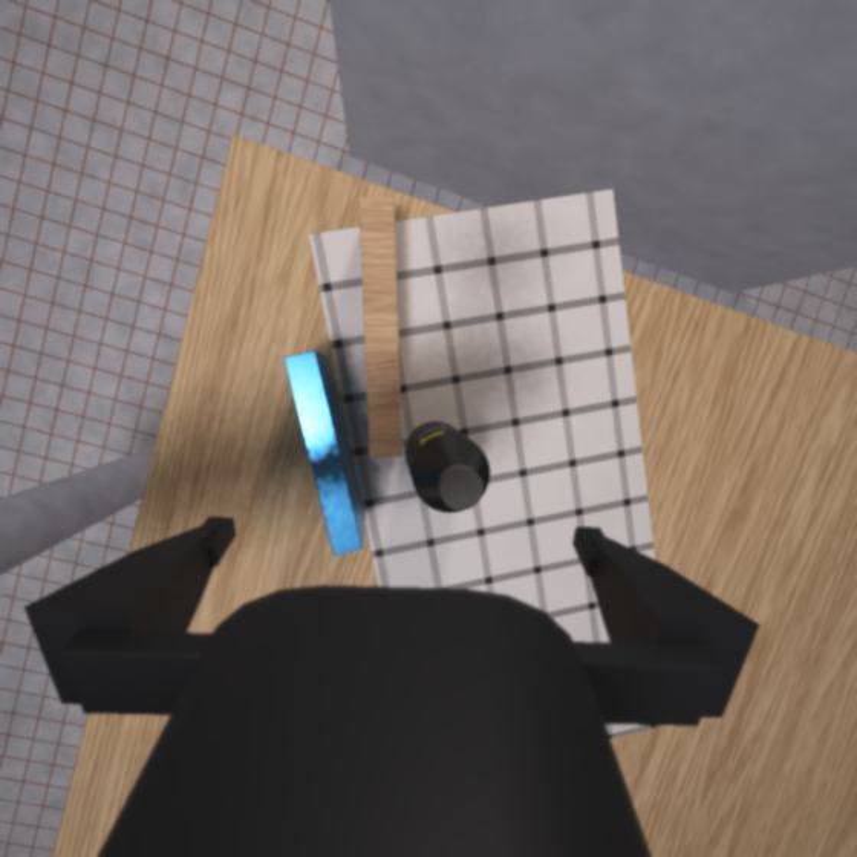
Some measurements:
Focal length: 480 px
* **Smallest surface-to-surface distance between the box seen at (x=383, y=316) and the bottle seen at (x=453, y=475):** 0.6 cm
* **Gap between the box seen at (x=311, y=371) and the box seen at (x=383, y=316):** 2.0 cm
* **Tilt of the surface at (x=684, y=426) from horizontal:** 0°
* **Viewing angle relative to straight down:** 9°
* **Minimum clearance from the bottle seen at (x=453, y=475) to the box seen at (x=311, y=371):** 5.1 cm
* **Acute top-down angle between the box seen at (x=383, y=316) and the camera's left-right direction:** 89°
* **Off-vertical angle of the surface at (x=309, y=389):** 90°
